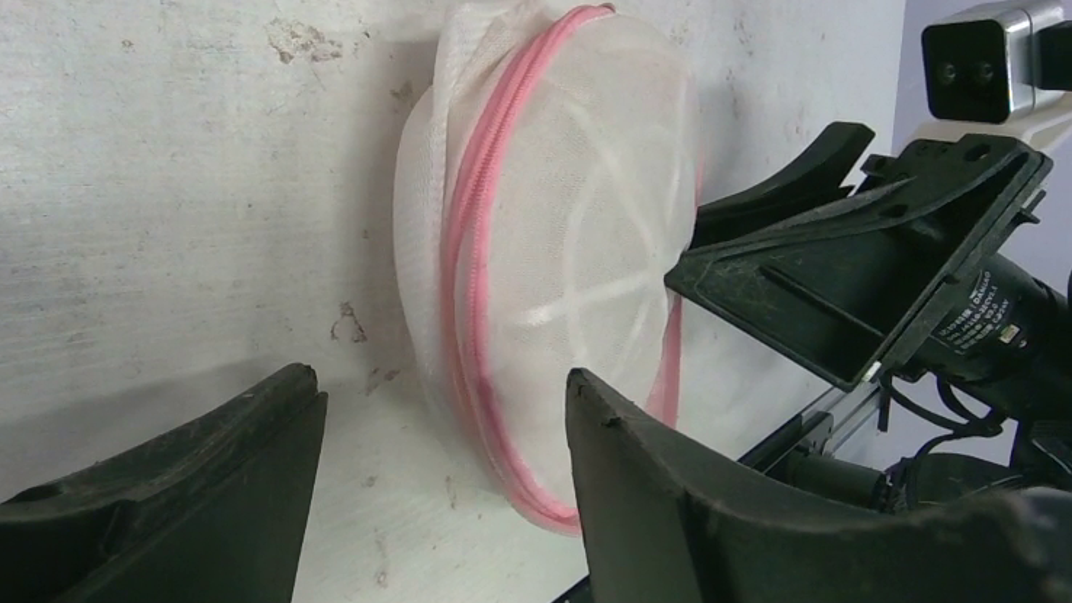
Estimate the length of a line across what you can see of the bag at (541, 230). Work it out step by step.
True size ≈ 13.8 cm
Opposite edges: (515, 507), (562, 17)
Size in the image = sqrt((562 - 515)^2 + (507 - 17)^2) = 492 px
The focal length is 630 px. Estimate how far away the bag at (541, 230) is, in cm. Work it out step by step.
Depth = focal length * true size / size in the image = 630 * 13.8 / 492 = 17.7 cm
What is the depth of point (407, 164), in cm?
16.1
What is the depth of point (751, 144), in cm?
37.3
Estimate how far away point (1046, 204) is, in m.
0.560
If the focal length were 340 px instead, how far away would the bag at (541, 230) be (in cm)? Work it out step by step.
Depth = focal length * true size / size in the image = 340 * 13.8 / 492 = 9.5 cm
